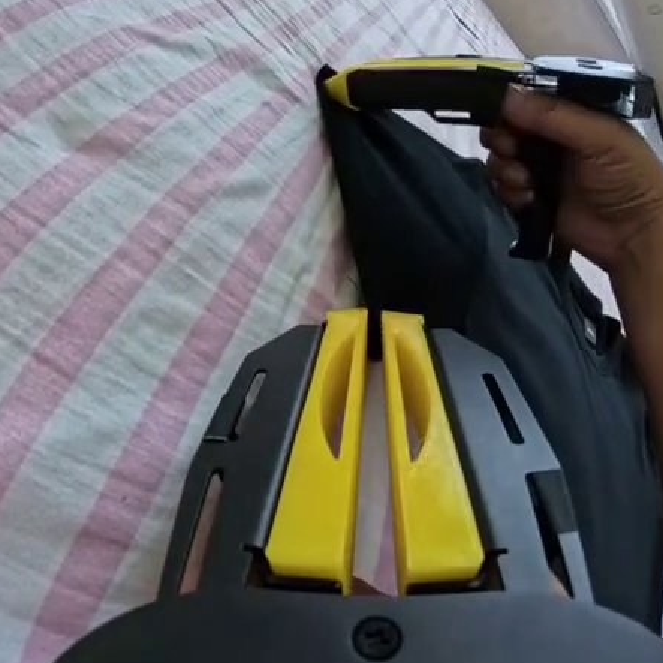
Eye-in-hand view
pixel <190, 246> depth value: 8.3 in
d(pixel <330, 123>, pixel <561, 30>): 95.3 in
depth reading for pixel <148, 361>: 7.0 in
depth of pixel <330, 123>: 13.2 in
